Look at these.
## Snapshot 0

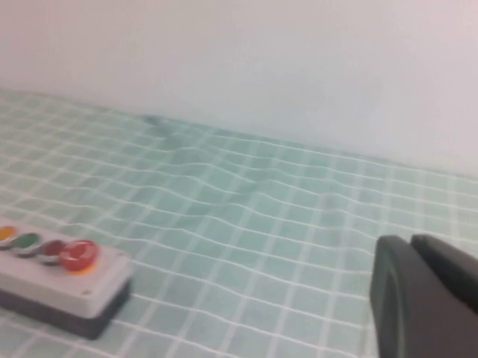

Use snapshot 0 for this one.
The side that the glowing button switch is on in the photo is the left.
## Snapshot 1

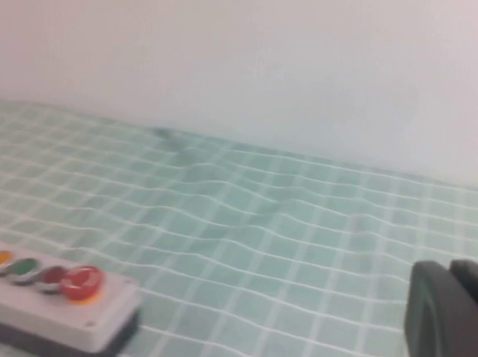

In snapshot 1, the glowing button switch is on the left.
